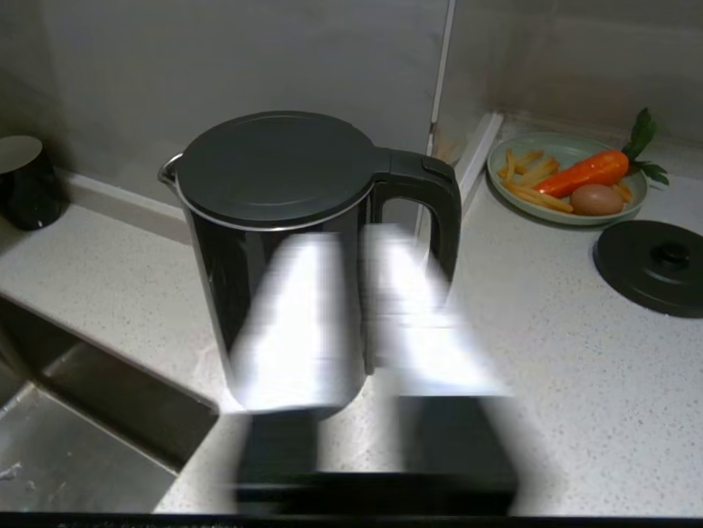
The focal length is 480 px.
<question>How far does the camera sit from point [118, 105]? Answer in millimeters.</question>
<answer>489 mm.</answer>
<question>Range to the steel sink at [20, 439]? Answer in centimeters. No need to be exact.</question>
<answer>60 cm.</answer>
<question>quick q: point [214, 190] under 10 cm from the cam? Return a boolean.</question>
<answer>False</answer>
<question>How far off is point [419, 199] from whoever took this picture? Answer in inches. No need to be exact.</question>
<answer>12 in.</answer>
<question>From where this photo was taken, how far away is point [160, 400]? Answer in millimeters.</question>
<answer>479 mm.</answer>
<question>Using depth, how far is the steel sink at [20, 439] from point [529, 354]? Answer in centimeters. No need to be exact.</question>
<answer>65 cm.</answer>
